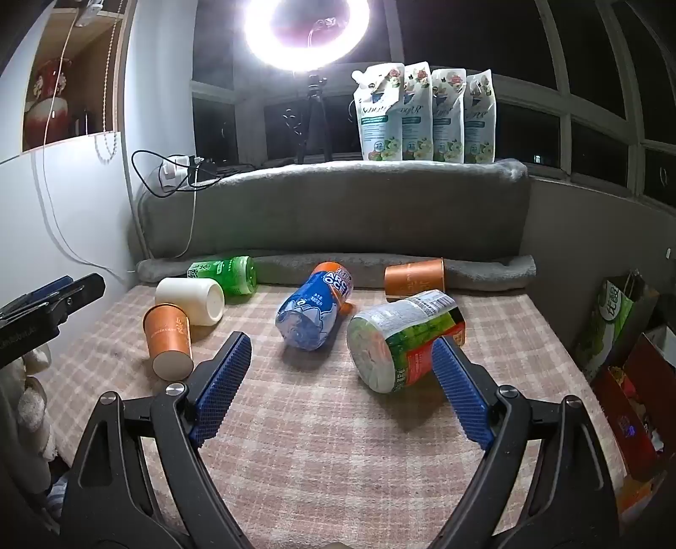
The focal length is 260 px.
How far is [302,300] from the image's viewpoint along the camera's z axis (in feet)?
0.95

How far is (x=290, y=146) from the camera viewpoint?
3.770 feet

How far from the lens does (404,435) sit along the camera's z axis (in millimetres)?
185

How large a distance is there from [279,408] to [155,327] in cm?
17.7

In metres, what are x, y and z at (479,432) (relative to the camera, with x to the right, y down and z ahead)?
(0.044, 0.051, 0.060)

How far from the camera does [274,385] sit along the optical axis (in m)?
0.25

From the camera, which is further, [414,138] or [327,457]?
[414,138]

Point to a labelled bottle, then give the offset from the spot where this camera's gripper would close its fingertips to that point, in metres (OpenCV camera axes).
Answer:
(402,338), offset (0.050, 0.020, 0.072)

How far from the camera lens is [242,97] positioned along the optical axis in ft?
3.21

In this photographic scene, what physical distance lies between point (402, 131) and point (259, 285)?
1.329ft

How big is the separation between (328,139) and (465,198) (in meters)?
0.28

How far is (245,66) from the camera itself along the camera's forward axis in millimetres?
904

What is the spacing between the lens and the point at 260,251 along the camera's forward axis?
1.568ft

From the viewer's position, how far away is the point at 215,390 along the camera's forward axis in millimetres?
76

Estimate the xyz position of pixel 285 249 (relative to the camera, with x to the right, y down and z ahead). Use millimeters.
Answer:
(-99, -34, 474)

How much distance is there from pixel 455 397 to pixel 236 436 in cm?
20.3

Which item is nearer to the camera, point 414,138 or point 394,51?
point 414,138

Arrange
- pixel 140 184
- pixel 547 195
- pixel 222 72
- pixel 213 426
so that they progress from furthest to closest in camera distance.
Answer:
pixel 222 72, pixel 140 184, pixel 547 195, pixel 213 426
